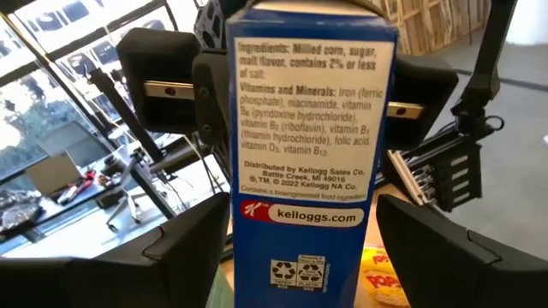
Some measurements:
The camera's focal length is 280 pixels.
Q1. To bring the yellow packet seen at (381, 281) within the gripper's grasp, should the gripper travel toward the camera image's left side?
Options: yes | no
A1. no

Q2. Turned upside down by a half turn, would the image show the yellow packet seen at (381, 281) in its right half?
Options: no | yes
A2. no

